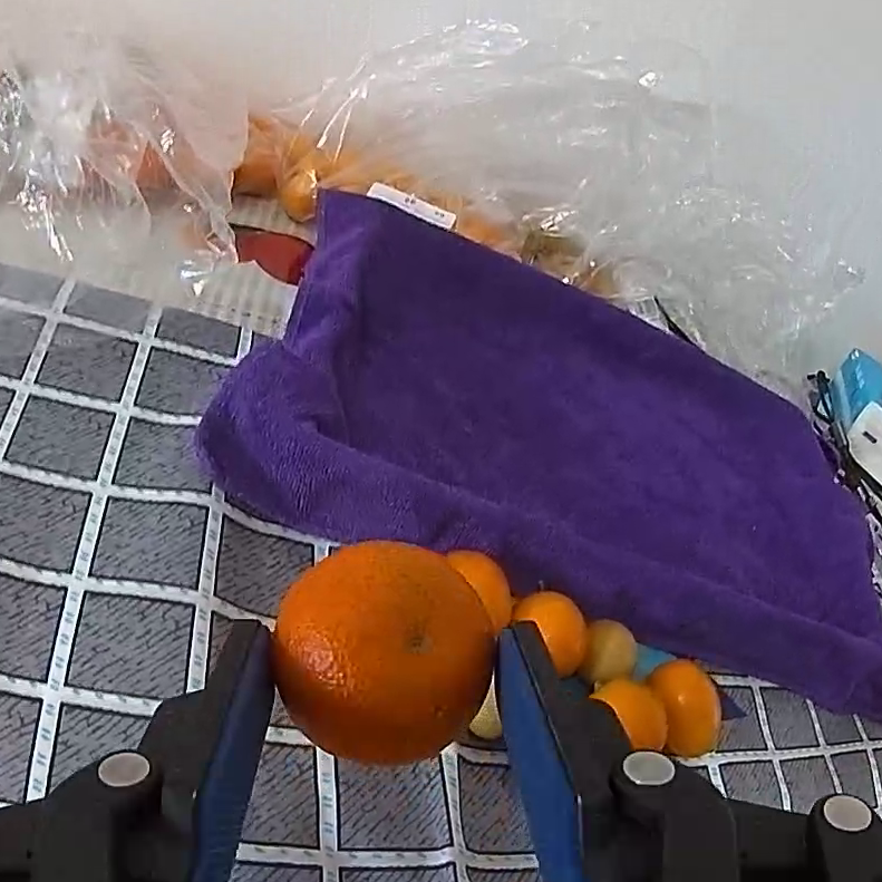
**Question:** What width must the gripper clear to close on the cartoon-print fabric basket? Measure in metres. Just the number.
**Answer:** not in this picture

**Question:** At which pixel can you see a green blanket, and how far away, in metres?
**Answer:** not in frame

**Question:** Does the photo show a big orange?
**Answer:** yes

